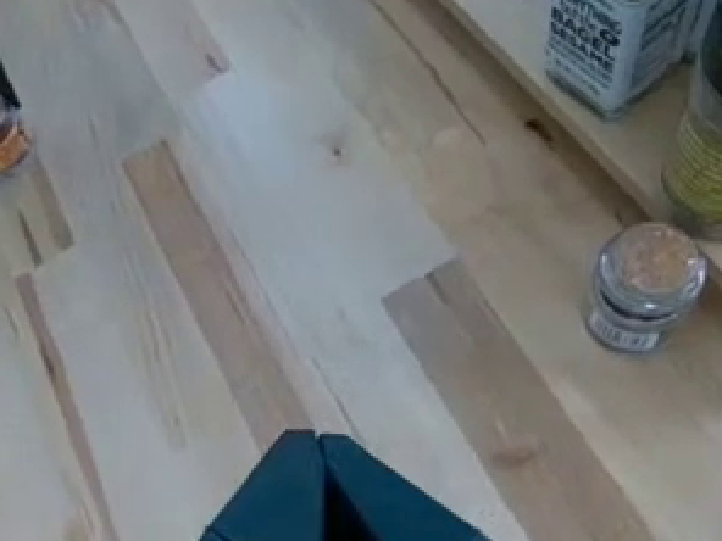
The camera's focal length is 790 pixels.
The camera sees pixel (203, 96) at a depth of 47.1 cm.
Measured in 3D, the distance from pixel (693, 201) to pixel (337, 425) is 17.6 cm.
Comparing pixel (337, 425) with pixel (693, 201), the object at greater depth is pixel (337, 425).
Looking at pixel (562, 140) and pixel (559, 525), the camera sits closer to pixel (559, 525).
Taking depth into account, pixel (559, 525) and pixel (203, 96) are 30.6 cm apart.
